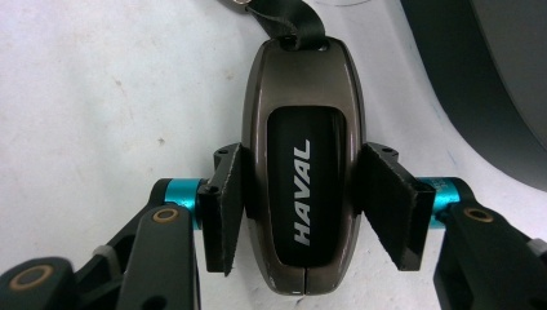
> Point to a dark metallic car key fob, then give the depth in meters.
303,187, 0.096m
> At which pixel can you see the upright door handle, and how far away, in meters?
I don't see the upright door handle anywhere in the frame.
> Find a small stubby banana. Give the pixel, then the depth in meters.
This photo doesn't show any small stubby banana.
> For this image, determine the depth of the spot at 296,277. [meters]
The camera is 0.096m from the spot at 296,277.
